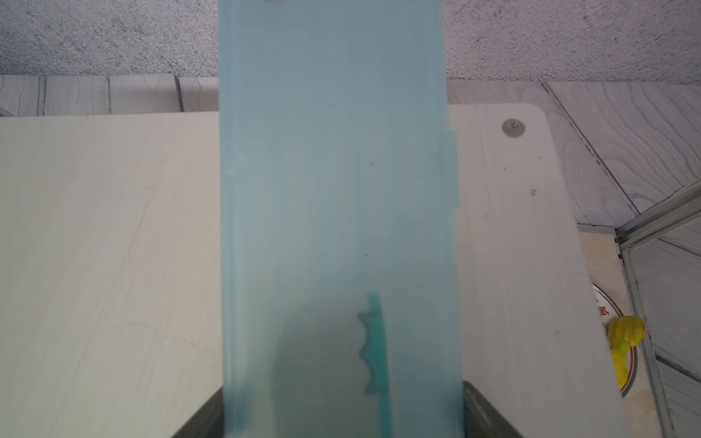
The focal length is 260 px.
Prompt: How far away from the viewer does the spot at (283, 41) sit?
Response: About 10.0 cm

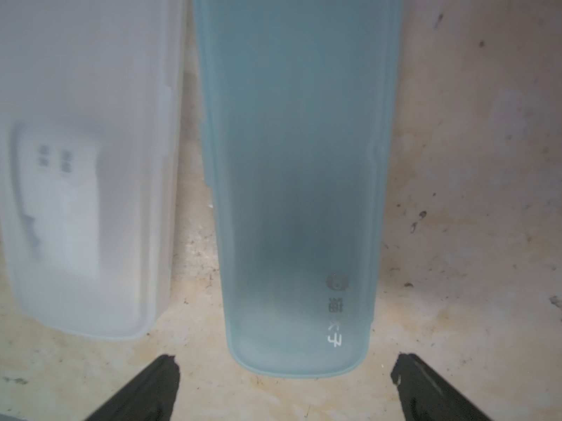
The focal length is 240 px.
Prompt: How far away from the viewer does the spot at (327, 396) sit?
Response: About 14.2 cm

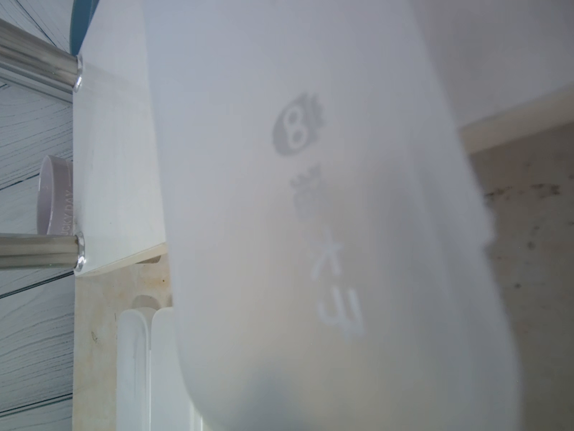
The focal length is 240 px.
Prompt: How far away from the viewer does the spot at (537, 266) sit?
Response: About 8.6 cm

